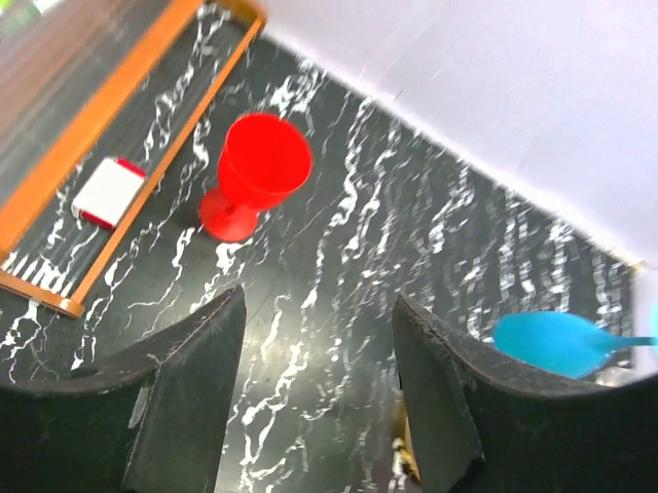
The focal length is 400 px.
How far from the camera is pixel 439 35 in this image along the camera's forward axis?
0.566m

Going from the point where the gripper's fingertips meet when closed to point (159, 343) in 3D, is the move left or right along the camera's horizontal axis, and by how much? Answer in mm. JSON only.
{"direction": "left", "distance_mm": 36}

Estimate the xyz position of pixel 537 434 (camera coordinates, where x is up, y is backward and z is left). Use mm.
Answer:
(-24, -51, -27)

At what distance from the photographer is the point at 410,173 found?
0.674 metres

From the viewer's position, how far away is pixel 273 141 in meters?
0.405

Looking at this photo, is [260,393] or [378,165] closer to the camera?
[260,393]

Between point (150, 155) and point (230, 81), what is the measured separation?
0.165 metres

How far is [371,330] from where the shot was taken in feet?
1.866

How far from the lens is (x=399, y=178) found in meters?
0.660

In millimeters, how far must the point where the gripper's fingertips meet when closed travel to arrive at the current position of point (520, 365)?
80

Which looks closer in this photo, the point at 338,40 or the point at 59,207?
the point at 59,207

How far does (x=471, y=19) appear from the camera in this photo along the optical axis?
0.534 metres

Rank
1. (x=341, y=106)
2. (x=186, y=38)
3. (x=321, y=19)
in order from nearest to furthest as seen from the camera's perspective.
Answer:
(x=186, y=38)
(x=321, y=19)
(x=341, y=106)

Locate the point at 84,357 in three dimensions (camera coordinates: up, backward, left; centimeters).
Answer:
(-11.3, -41.4, 24.6)

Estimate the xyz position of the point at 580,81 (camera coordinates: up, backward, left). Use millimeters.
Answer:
(240, -570, -371)

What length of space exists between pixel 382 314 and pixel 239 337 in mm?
459

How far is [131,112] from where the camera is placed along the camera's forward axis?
49.3 centimetres

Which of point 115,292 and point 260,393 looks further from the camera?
point 260,393

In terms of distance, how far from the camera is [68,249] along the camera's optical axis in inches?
16.89

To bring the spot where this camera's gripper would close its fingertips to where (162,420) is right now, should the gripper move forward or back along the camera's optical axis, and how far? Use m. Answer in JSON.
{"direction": "back", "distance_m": 0.073}

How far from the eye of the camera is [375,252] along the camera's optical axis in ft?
1.981

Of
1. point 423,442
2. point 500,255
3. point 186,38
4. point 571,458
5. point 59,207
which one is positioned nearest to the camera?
point 571,458

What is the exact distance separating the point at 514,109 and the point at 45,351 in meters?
0.711

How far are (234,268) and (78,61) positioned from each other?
0.267 meters

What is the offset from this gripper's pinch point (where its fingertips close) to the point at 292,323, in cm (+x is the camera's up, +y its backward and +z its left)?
(-7.6, -37.1, 3.6)

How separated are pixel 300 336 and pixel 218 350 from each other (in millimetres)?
414

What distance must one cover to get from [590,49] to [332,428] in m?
0.600
